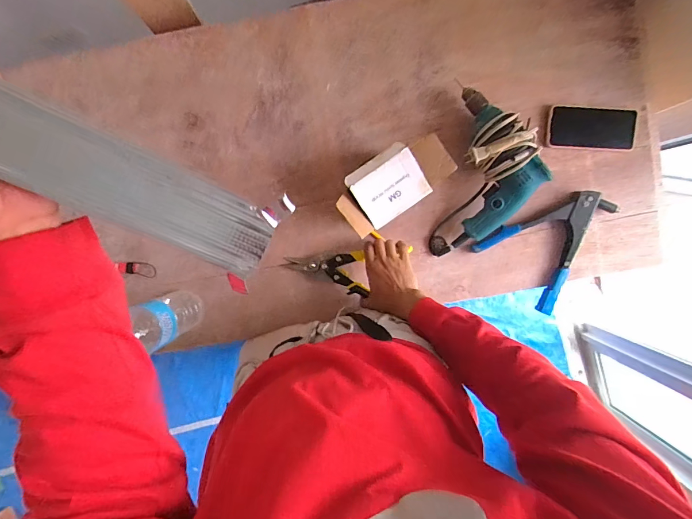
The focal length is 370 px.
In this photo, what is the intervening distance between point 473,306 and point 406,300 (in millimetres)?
1012

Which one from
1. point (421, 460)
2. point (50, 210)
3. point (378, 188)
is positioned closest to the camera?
point (50, 210)

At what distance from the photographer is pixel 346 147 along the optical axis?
72.6 centimetres

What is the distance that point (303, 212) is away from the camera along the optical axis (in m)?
0.740

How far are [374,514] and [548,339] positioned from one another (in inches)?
58.42

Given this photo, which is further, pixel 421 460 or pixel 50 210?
pixel 421 460

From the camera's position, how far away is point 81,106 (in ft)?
2.318

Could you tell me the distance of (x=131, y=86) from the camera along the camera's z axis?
28.34 inches

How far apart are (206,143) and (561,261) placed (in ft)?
2.390

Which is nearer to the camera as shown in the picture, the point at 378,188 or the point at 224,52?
the point at 378,188

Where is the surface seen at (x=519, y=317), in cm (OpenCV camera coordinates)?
(70.4, 23.7, 152.1)

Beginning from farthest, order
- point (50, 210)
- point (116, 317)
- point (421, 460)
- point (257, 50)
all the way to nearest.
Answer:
point (257, 50), point (421, 460), point (116, 317), point (50, 210)

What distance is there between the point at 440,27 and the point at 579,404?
67.9 cm

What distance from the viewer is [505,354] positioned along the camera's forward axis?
42.1 cm

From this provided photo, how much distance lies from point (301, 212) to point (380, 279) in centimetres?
21.3

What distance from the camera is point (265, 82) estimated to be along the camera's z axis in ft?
2.330

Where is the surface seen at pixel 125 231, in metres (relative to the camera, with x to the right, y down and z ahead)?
(-0.430, -0.054, 0.728)

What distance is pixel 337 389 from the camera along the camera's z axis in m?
0.387

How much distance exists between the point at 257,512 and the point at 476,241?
1.857 ft

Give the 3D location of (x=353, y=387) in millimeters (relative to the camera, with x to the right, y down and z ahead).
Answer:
(8, 133, 390)

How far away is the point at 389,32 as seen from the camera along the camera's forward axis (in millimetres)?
710

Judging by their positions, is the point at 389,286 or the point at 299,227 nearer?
the point at 389,286

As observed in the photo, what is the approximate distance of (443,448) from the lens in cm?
35.8
